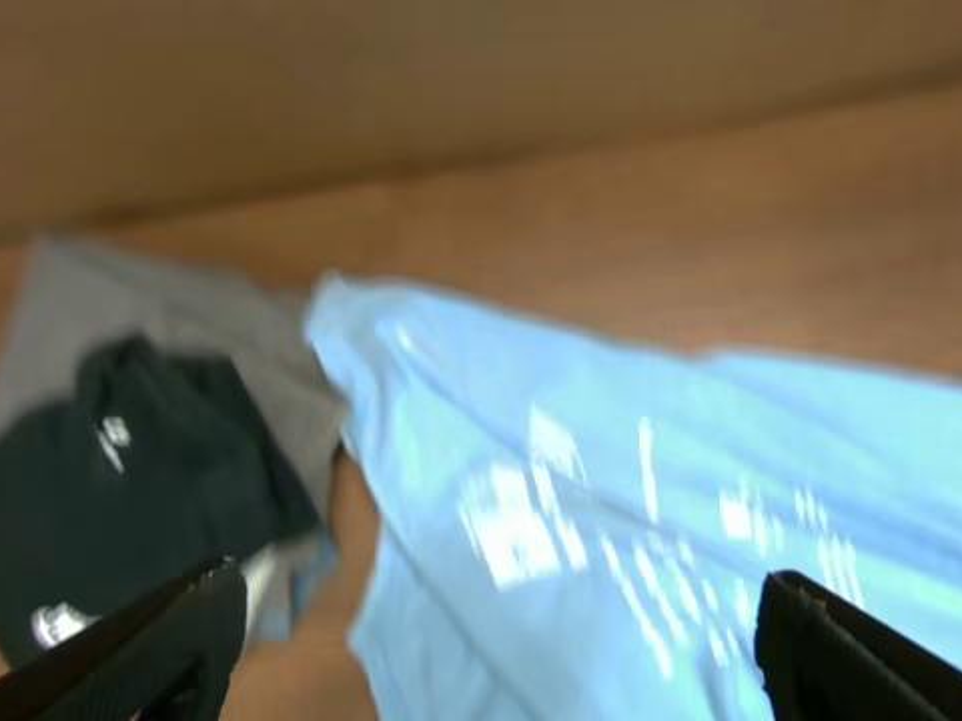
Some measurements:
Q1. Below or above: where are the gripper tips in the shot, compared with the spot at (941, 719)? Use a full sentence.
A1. In the shot, the gripper tips are above the spot at (941, 719).

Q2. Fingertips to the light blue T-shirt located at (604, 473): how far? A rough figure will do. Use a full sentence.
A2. Right now, the light blue T-shirt is 0.41 m from the gripper tips.

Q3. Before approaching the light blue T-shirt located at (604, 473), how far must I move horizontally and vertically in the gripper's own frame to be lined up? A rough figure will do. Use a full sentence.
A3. Aligning the claw with the light blue T-shirt located at (604, 473) in the gripper's frame takes 0.08 m right and 0.22 m down.

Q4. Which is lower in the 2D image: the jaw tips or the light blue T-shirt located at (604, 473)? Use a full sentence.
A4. In the 2D image, the jaw tips appear lower than the light blue T-shirt located at (604, 473).

